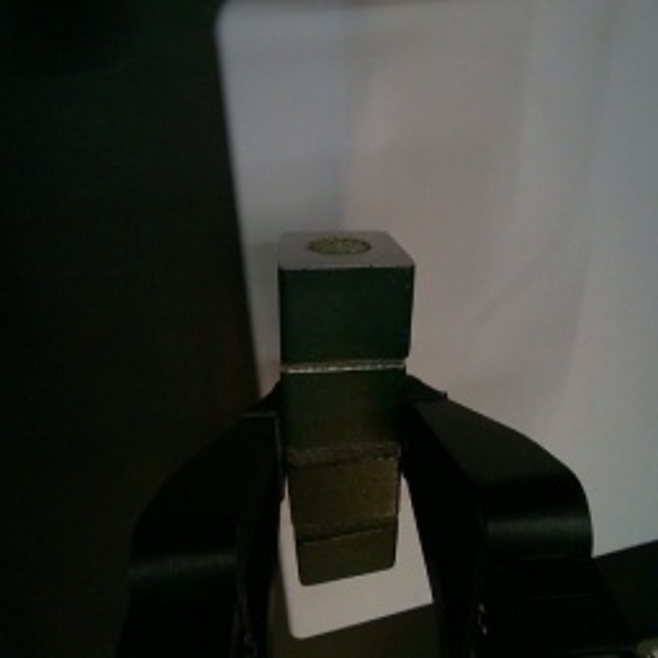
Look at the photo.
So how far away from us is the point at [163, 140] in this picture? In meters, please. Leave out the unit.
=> 0.124
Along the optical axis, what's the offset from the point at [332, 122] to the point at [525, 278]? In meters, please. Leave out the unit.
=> 0.027
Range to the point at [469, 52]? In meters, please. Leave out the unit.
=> 0.129
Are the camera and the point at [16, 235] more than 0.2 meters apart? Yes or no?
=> No.
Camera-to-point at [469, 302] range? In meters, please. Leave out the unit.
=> 0.157
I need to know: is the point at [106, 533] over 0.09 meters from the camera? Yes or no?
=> Yes.
